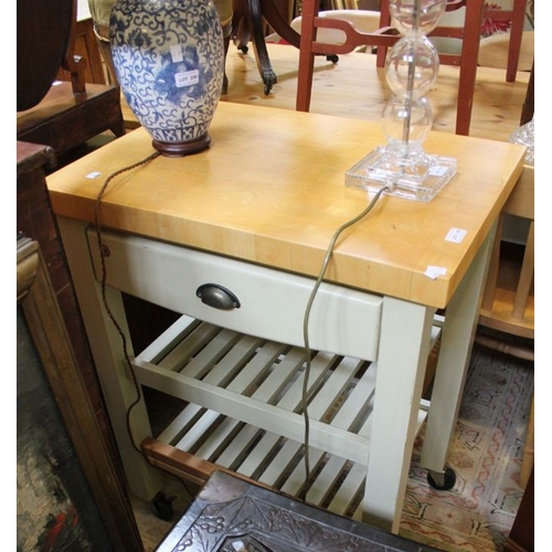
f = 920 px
For the wooden drawer versus the maple wooden worktop, the larger object is the maple wooden worktop.
The physical width of the table leg at pixel x=110, y=361 comes out to 0.08 m.
Of the wooden drawer and the table leg at pixel x=110, y=361, the lower depth value goes to the wooden drawer.
The glass lamp sphere at pixel x=412, y=66 measures 0.10 m across.
Looking through the camera, the glass lamp sphere at pixel x=412, y=66 is about 1.70 m away.
